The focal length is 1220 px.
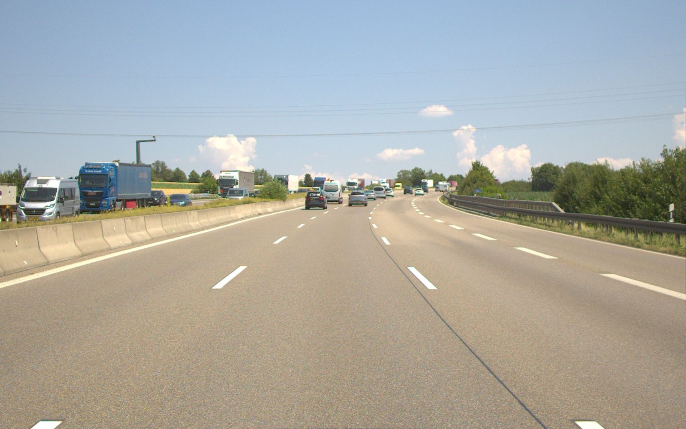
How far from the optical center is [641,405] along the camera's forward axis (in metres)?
9.20

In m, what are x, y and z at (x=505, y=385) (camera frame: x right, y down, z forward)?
(1.36, 1.44, 10.10)

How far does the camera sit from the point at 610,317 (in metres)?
16.0

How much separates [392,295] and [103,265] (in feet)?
29.5

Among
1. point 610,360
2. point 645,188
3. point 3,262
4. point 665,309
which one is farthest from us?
point 645,188

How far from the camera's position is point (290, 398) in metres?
9.40

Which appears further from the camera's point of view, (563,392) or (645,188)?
(645,188)

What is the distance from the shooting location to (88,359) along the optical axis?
37.5ft

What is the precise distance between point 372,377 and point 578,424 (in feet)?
8.11

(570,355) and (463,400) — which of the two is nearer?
(463,400)

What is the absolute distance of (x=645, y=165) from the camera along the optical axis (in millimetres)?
53337

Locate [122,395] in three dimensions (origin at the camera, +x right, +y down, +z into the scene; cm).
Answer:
(-168, 142, 942)

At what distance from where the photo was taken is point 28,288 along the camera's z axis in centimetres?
1967

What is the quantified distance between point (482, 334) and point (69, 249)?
1561 centimetres

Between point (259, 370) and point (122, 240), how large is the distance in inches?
916

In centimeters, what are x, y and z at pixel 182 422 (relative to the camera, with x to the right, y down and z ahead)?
(-107, 143, 831)

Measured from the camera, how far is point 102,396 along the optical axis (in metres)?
9.36

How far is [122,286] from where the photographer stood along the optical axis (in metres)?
20.4

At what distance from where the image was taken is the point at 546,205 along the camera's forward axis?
63072mm

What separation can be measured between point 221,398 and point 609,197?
56.9 metres

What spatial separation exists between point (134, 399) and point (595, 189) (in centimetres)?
5788

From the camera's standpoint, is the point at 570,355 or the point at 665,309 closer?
the point at 570,355

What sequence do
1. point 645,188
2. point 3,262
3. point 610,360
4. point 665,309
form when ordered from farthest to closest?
point 645,188 > point 3,262 > point 665,309 > point 610,360
